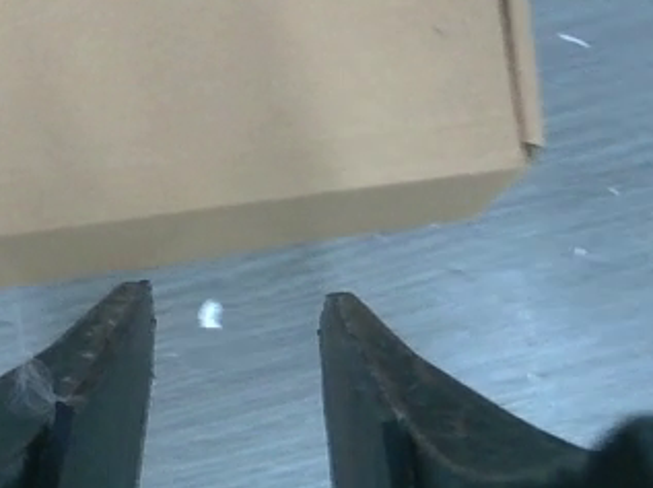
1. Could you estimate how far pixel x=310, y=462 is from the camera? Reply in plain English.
Roughly 26.6 cm.
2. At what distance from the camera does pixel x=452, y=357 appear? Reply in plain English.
Close to 27.1 cm.
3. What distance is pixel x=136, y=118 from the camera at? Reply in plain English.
19.1 cm from the camera.
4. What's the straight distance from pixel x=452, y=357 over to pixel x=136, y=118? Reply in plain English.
The distance is about 13.5 cm.
